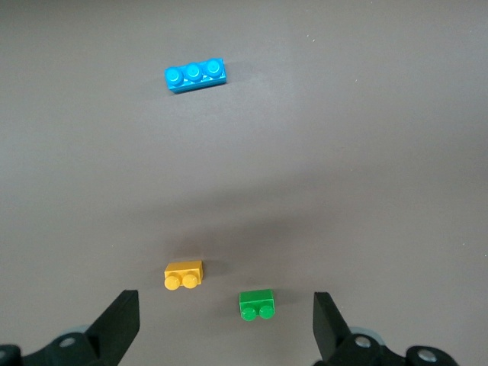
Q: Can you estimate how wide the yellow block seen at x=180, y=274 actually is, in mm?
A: 66 millimeters
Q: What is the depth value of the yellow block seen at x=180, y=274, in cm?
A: 52.0 centimeters
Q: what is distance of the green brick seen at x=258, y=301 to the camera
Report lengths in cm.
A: 54.3 centimeters
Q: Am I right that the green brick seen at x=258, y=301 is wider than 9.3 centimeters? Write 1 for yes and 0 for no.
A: 0
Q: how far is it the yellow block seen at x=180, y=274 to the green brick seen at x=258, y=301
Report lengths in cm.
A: 15.1 centimeters
